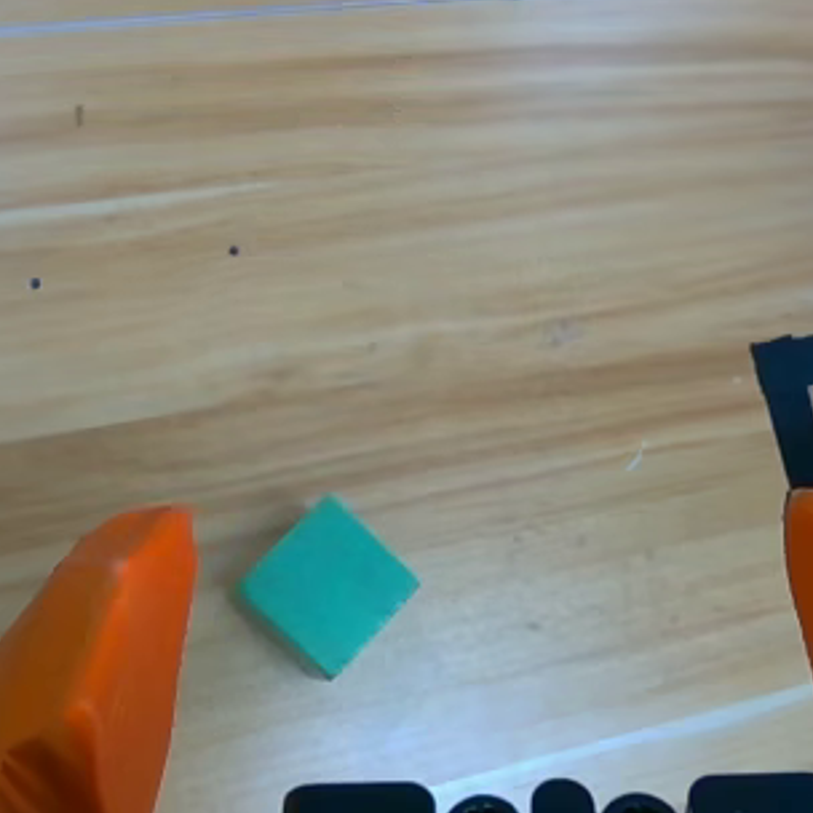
object width the green cube: 4.0 cm.
depth of the green cube: 31.4 cm.
estimated depth of the square: 40.9 cm.
